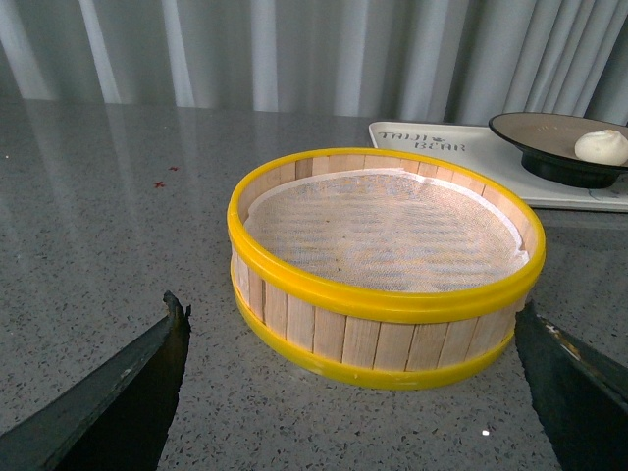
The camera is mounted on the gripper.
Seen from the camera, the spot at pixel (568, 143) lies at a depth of 54.8 cm.
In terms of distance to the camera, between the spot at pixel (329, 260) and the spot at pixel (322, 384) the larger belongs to the spot at pixel (329, 260).
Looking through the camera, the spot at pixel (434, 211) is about 35.6 cm away.
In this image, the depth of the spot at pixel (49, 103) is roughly 72.8 cm.
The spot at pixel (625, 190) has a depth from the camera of 49.5 cm.
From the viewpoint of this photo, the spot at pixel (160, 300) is 28.4 cm away.
